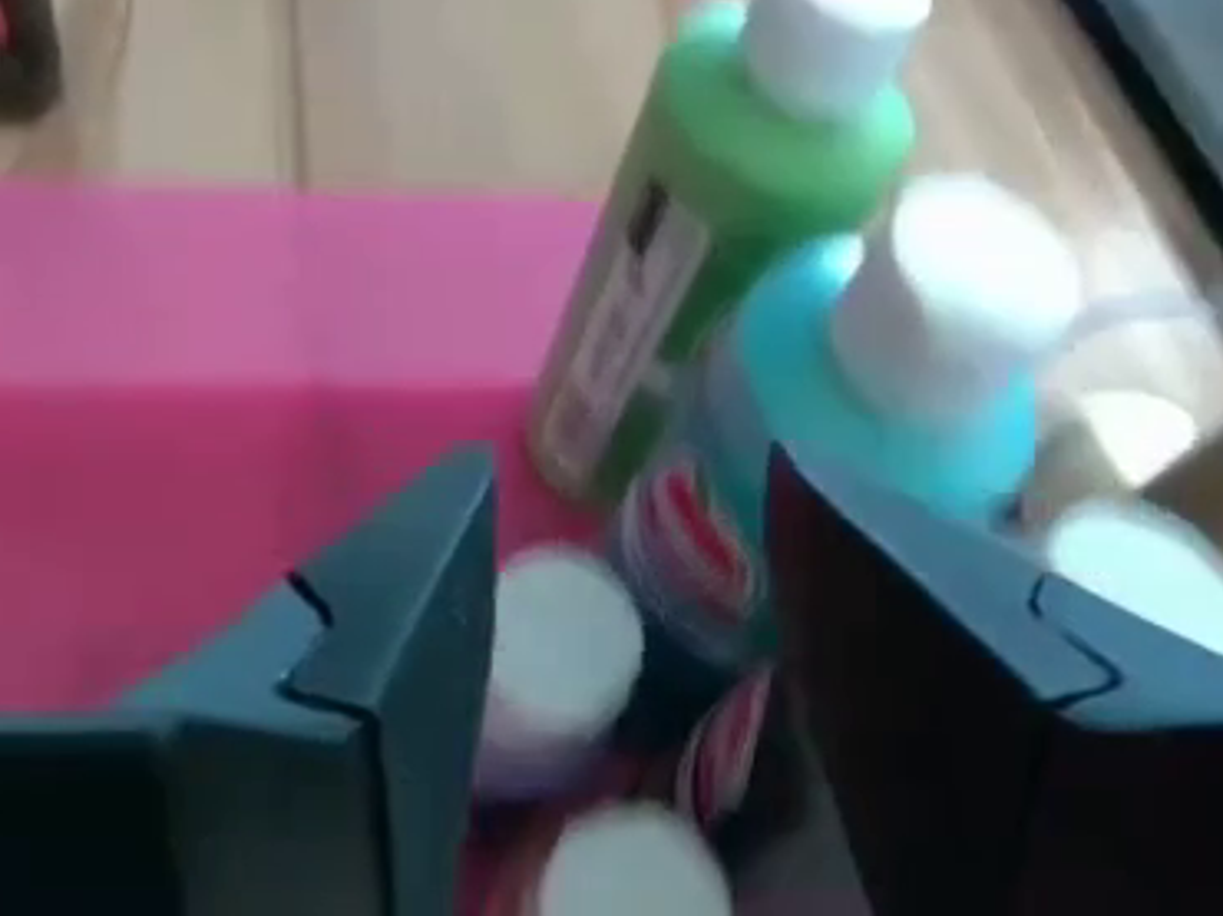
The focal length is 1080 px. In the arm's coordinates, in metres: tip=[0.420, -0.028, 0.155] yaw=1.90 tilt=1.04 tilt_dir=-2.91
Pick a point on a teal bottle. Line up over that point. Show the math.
Teal bottle: pixel (874, 434)
Spot straight below the gripper: (550, 708)
Gap right in the image ≈ 0.039 m
Gap up in the image ≈ 0.027 m
Image right, in the arm's axes = (cos(yaw), sin(yaw)) = (cos(1.90), sin(1.90)) = (-0.323, 0.946)
Image up, in the arm's axes = (-sin(yaw), cos(yaw)) = (-0.946, -0.323)
Move = gap right · image right + gap up · image up = 0.039 · (-0.323, 0.946) + 0.027 · (-0.946, -0.323) = (-0.038, 0.028) m
Goal = tip + move = (0.420, -0.028) + (-0.038, 0.028) = (0.382, 0.000) m
Length of the move = √((-0.038)² + 0.028²) = 0.047 m
Lined up already (within 0.02 m)? 0.047 ≥ 0.02, so no
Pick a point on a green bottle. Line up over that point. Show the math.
Green bottle: pixel (709, 259)
Spot straight below the gripper: (550, 708)
Gap right in the image ≈ 0.026 m
Gap up in the image ≈ 0.079 m
Image right, in the arm's axes = (cos(yaw), sin(yaw)) = (cos(1.90), sin(1.90)) = (-0.323, 0.946)
Image up, in the arm's axes = (-sin(yaw), cos(yaw)) = (-0.946, -0.323)
Move = gap right · image right + gap up · image up = 0.026 · (-0.323, 0.946) + 0.079 · (-0.946, -0.323) = (-0.083, -0.001) m
Goal = tip + move = (0.420, -0.028) + (-0.083, -0.001) = (0.337, -0.029) m
Length of the move = √((-0.083)² + (-0.001)²) = 0.083 m
Lined up already (within 0.02 m)? 0.083 ≥ 0.02, so no
